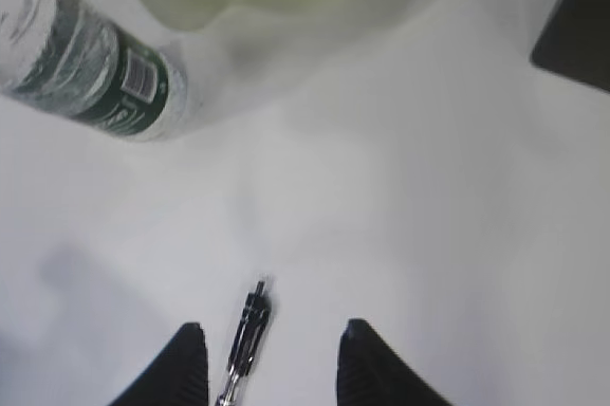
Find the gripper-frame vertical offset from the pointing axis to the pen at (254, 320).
down by 0.104 metres
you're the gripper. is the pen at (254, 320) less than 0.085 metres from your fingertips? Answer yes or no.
no
